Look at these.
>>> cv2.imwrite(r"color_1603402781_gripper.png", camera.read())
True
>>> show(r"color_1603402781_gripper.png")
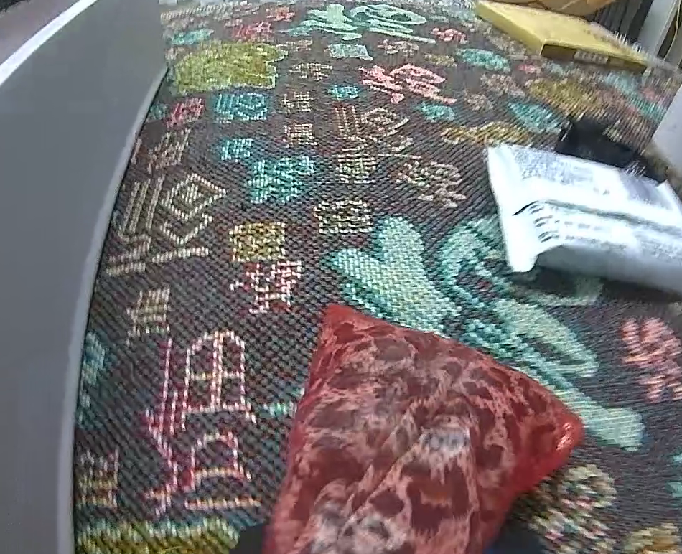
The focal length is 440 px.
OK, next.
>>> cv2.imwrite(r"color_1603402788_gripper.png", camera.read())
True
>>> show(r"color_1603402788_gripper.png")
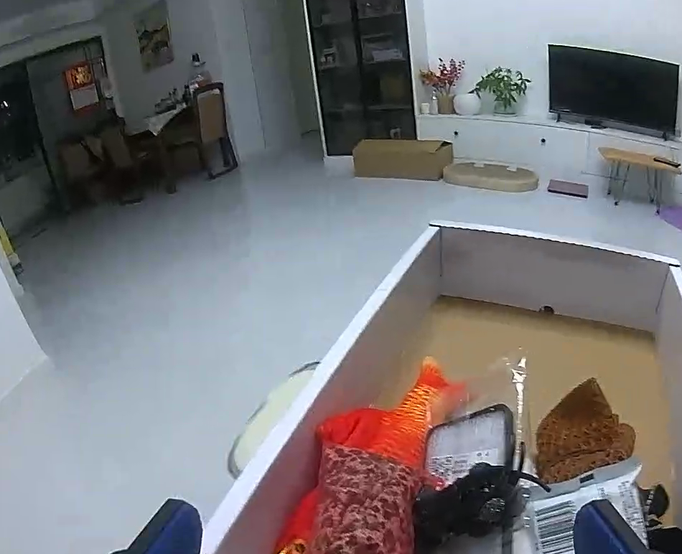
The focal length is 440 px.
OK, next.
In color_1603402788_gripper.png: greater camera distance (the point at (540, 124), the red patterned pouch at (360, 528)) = point at (540, 124)
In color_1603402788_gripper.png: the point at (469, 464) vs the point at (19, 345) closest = point at (469, 464)
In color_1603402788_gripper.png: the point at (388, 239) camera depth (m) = 2.282
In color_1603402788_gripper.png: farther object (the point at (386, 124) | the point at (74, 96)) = point at (74, 96)
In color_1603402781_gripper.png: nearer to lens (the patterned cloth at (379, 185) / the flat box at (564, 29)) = patterned cloth
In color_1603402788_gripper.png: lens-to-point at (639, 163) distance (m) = 2.137
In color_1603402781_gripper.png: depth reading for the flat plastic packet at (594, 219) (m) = 0.188
